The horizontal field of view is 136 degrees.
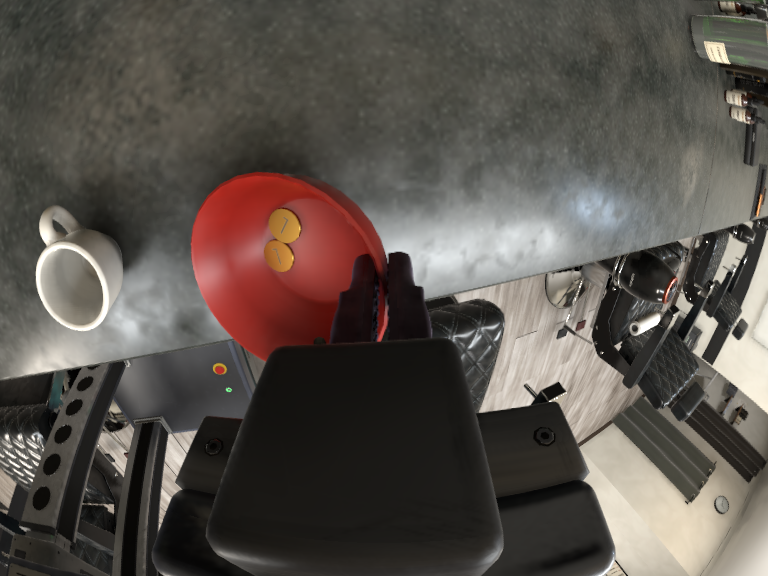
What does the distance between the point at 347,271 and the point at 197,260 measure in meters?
0.09

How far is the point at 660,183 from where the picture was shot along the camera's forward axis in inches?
14.33

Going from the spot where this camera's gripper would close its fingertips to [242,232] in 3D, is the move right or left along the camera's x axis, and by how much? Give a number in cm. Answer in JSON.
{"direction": "left", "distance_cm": 8.8}

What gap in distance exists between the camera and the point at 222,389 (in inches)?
38.83

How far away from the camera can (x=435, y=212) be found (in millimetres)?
262

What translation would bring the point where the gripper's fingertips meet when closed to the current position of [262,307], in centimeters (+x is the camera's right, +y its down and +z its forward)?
(-8.1, 2.4, 4.0)

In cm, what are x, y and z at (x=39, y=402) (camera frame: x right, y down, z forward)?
(-115.6, 38.4, 59.2)

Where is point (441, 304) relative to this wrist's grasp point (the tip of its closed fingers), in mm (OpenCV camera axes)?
(169, 59, 776)

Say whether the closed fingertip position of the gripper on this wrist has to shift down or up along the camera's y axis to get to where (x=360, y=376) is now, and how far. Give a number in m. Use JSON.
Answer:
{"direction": "down", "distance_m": 0.023}

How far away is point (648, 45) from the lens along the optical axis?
246mm

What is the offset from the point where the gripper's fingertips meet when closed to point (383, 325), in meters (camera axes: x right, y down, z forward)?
(0.000, 0.028, -0.016)

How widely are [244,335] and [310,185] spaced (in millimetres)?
115

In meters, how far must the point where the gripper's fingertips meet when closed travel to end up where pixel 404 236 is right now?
0.10

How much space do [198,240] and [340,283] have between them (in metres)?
0.09

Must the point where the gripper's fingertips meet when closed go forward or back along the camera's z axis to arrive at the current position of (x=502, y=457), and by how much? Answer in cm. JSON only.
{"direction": "back", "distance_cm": 11.7}

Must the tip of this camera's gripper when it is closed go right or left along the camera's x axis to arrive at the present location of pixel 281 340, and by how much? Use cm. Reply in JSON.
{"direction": "left", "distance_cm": 6.6}

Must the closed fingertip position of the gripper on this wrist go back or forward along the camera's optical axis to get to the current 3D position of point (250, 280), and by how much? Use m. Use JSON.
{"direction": "forward", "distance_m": 0.036}

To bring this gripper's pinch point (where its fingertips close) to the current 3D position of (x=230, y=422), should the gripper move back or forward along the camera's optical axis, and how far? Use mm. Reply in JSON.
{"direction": "back", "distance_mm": 106}

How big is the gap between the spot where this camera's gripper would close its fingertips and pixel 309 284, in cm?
6.6

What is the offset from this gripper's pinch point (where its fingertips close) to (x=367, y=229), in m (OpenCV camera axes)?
(-0.007, -0.015, -0.028)
